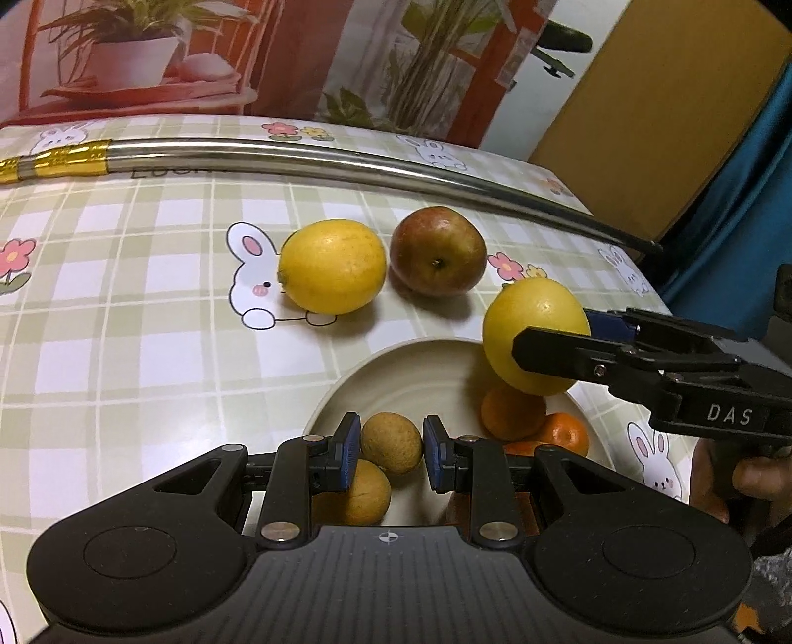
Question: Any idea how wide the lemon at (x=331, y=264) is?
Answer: I'd put it at 0.060 metres.

